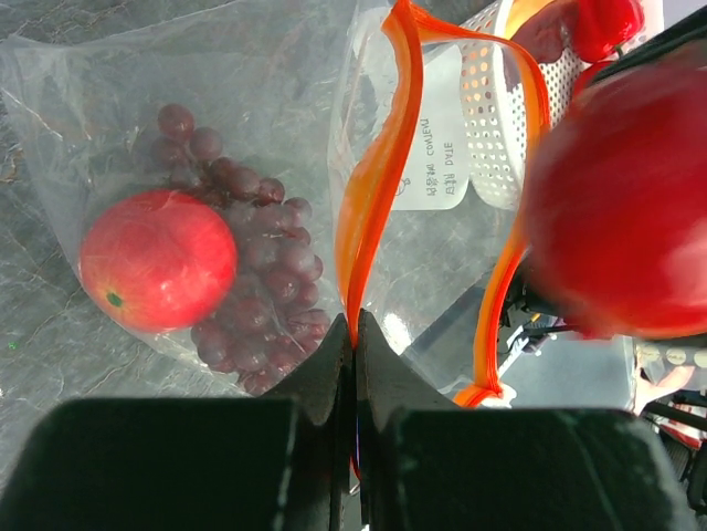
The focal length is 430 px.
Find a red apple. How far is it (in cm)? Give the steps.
Position in the image: (158, 260)
Endpoints: (102, 216), (216, 307)
Apparent size = √((216 − 102)² + (307 − 216)²) = 146 px
Actual size ≈ 7.7 cm
Depth = focal length × actual size ÷ apparent size = 430 × 7.7 ÷ 146 = 22.7 cm
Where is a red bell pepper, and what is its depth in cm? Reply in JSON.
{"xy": [608, 22], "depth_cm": 49.9}
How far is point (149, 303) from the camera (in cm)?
22.3
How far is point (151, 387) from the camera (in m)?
0.298
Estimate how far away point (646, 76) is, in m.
0.111
